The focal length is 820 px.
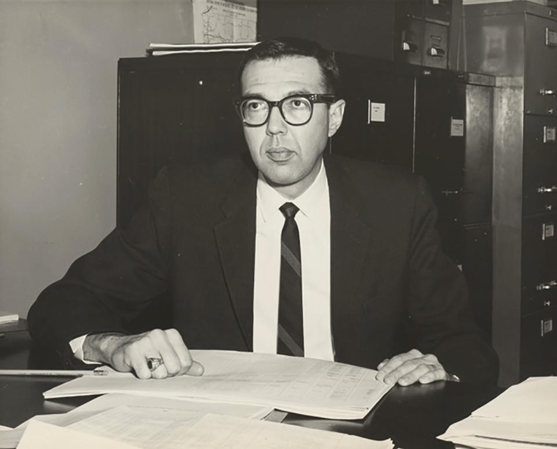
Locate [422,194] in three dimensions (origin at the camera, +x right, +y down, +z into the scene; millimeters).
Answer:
(353, -74, 2014)

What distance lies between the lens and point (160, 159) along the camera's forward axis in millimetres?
2494

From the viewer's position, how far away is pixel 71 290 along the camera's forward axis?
1.77 m

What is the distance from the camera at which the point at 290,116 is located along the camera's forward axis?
186 centimetres

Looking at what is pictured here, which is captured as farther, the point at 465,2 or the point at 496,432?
the point at 465,2

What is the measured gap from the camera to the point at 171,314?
2.43m

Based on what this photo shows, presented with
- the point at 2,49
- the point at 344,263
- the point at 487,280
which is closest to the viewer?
the point at 344,263

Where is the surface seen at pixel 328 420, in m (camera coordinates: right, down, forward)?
(0.07, 0.27, 1.14)

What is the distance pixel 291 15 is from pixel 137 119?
829mm

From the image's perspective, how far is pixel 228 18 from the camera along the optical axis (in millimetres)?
3043

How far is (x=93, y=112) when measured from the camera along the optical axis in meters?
2.61

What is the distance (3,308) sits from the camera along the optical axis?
239 cm

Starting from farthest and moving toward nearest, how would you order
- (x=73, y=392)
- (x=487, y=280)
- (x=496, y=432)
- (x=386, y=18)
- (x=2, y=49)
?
(x=487, y=280) → (x=386, y=18) → (x=2, y=49) → (x=73, y=392) → (x=496, y=432)

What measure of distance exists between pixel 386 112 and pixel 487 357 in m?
1.35

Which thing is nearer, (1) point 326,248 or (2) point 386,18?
(1) point 326,248

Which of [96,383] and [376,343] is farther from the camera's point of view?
[376,343]

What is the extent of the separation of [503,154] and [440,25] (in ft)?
2.54

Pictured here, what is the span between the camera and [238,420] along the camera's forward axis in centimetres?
109

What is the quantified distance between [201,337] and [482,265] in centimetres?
206

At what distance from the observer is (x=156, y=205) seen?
2.00 metres

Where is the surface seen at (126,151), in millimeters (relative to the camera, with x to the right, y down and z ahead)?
(-473, -229, 2553)

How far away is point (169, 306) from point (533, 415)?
1.47 m

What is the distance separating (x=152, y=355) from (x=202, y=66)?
126cm
